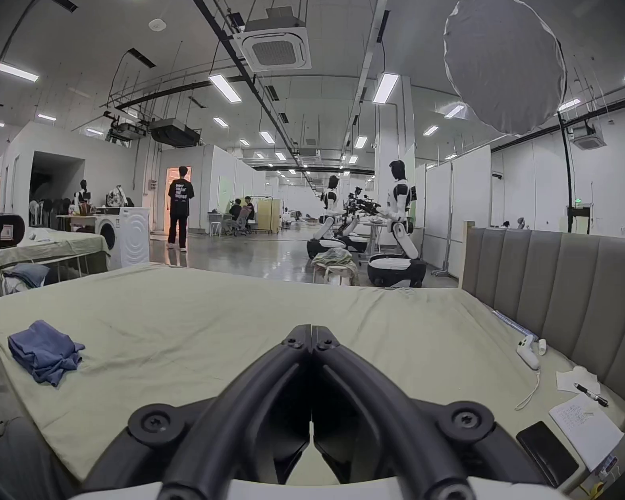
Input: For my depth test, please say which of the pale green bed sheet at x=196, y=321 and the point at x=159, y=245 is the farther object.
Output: That would be the point at x=159, y=245.
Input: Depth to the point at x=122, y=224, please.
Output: The depth is 2.07 m.
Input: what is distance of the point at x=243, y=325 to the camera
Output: Around 0.66 m.
